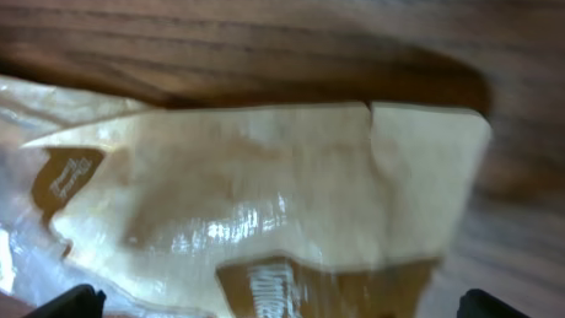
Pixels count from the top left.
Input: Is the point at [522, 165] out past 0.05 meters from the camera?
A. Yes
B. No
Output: A
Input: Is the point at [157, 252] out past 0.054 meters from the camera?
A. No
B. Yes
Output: B
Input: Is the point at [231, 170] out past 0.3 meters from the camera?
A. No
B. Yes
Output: A
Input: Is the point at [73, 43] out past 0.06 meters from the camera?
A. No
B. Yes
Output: B
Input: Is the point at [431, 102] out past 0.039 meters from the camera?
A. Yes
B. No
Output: A
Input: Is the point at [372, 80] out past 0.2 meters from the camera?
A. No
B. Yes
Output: A
